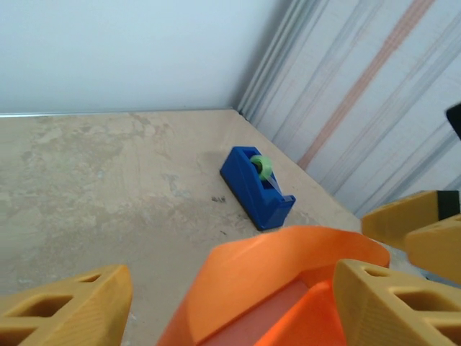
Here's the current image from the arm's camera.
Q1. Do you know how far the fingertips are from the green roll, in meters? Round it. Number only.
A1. 0.42

